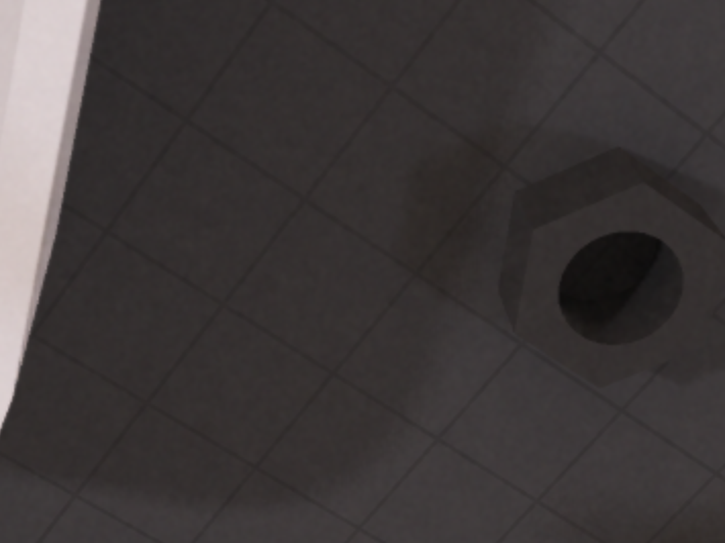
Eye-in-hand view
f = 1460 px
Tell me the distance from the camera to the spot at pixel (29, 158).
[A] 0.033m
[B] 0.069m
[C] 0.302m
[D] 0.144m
D
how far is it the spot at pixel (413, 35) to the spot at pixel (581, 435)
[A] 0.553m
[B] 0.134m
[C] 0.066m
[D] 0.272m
C
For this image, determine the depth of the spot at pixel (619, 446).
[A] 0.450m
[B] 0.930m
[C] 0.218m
C
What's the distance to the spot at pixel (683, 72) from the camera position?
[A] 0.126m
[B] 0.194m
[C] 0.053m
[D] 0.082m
B
